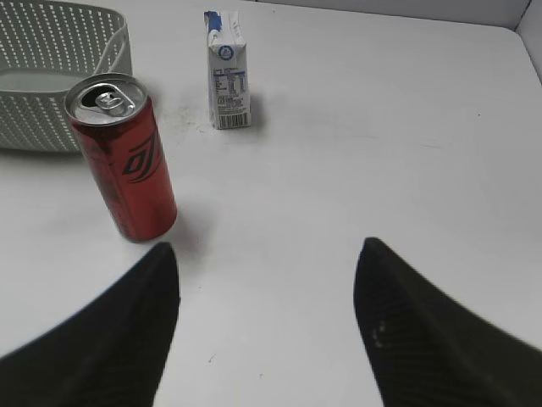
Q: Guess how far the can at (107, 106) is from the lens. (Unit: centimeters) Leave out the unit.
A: 28.0
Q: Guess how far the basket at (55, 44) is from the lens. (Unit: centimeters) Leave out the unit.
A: 49.7
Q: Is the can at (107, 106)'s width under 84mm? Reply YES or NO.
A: YES
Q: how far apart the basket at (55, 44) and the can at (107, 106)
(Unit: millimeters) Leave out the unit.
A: 286
